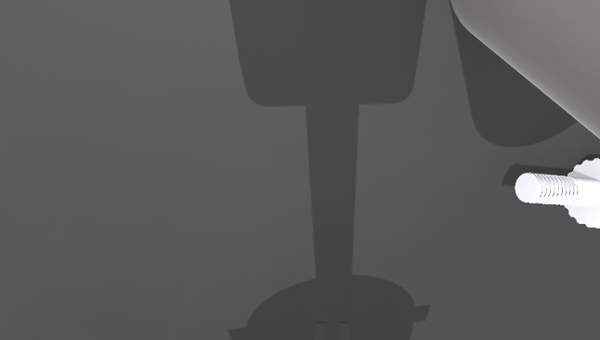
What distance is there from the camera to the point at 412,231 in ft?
0.458

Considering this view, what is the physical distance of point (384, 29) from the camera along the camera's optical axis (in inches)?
3.44

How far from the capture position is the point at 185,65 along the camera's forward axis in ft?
0.294

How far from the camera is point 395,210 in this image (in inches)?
5.13

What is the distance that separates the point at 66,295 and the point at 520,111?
0.169 m

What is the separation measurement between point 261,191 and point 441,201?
65 mm

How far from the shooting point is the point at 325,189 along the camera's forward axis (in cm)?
12.0

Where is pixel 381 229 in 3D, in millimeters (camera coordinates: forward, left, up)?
(137, -31, -23)

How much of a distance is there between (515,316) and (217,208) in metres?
0.187

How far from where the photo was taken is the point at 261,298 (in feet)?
0.518

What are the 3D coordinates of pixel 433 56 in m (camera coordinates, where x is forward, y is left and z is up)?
(0.093, -0.035, 0.030)

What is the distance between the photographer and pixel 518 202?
135 millimetres

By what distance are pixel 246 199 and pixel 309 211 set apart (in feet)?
0.072

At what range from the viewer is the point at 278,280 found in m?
0.150

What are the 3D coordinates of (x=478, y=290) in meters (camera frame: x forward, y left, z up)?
(0.176, -0.090, -0.061)

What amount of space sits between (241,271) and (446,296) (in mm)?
104

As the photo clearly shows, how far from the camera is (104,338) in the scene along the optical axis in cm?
16.4
